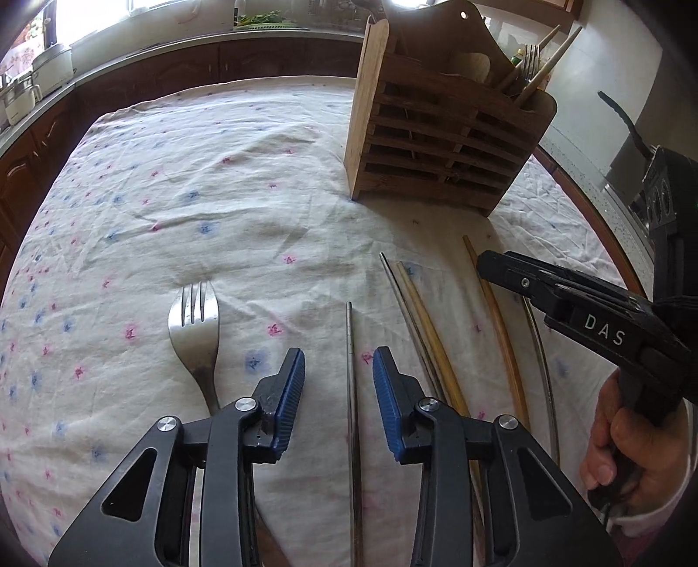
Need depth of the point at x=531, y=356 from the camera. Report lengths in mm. 151
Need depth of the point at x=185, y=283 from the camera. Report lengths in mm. 142
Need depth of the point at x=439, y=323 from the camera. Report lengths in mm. 155
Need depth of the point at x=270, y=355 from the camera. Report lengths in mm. 129
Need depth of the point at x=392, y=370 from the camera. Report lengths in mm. 101
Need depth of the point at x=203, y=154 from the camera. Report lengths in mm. 212
